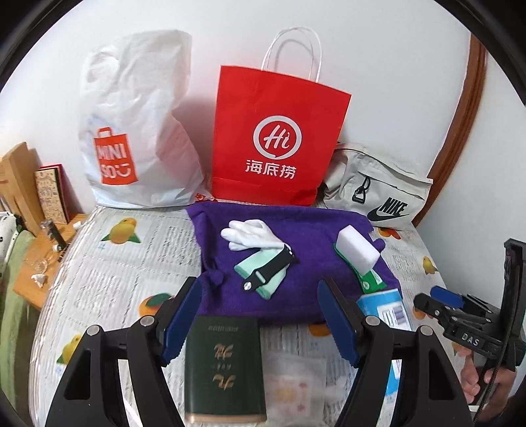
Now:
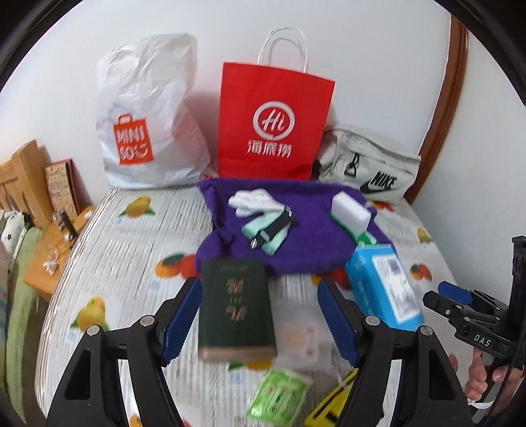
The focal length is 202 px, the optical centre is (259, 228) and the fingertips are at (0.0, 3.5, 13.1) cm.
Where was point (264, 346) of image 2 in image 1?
[252, 415]
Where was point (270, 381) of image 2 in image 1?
out of view
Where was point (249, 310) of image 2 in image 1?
[238, 378]
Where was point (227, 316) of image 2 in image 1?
[215, 383]
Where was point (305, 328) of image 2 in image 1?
[298, 384]
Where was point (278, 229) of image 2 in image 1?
[276, 270]
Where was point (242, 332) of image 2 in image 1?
[230, 401]
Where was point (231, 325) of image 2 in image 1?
[219, 392]
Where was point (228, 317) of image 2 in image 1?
[216, 385]
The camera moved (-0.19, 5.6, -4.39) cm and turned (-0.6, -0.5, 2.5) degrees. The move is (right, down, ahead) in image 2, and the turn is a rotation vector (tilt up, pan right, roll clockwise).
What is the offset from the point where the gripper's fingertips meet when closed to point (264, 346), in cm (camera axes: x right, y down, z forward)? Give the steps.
Same point in image 1: (252, 415)
Lens distortion: too large to triangulate
Estimated depth ≈ 17.4 cm
Right of the camera ≈ 0.5 cm
Down from the camera ≈ 11.6 cm
From the fingertips = (right, down, depth) - fingertips = (0.5, 11.6, 17.4) - (0.0, 3.5, 13.1) = (0.5, 8.1, 4.3) cm
If I closed now, would that point be between the fingertips? no
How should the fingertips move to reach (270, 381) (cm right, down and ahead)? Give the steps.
Same point in image 1: out of view, so can't triangulate
Estimated depth ≈ 17.6 cm
Right of the camera ≈ 1.1 cm
Down from the camera ≈ 16.9 cm
From the fingertips = (right, down, depth) - fingertips = (1.1, 16.9, 17.6) - (0.0, 3.5, 13.1) = (1.1, 13.4, 4.5) cm
If I closed now, would that point be between the fingertips? no
